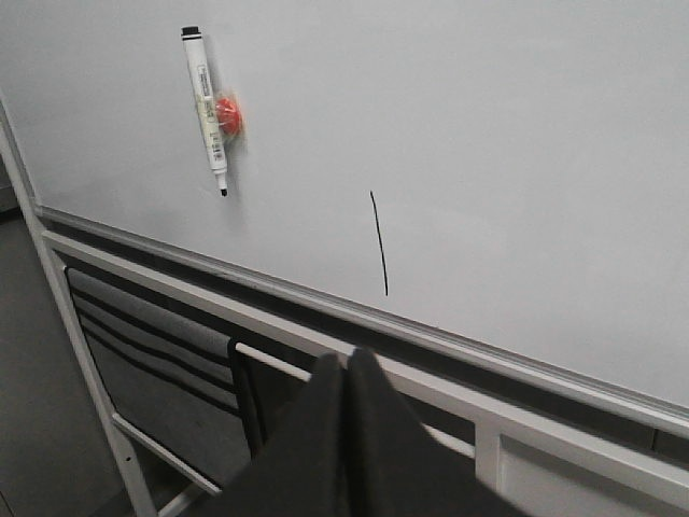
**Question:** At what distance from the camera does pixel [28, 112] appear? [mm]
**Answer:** 679 mm

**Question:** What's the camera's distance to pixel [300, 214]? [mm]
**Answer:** 438 mm

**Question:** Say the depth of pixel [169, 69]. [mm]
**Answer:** 470 mm

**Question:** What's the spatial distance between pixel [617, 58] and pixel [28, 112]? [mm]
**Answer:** 688 mm

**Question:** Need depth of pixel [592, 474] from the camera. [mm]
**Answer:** 369 mm

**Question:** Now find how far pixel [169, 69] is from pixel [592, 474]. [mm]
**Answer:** 465 mm

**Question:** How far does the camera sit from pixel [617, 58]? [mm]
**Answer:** 260 mm

